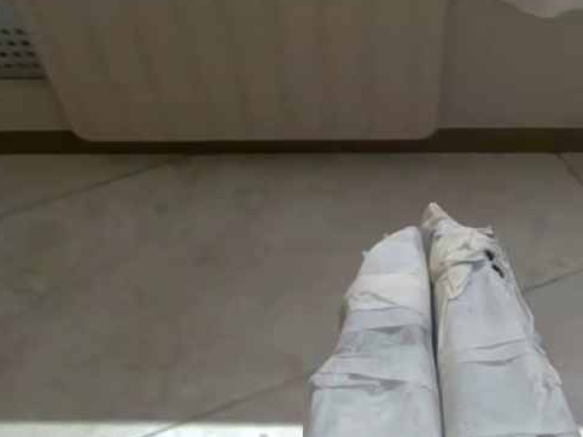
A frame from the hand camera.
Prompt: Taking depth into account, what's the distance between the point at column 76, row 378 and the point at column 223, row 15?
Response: 15.1 inches

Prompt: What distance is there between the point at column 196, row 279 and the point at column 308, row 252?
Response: 4.9 inches

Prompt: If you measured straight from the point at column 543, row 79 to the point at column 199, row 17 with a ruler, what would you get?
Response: 13.9 inches

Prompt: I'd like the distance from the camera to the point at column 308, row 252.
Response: 33.2 inches

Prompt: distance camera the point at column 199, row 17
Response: 30.0 inches

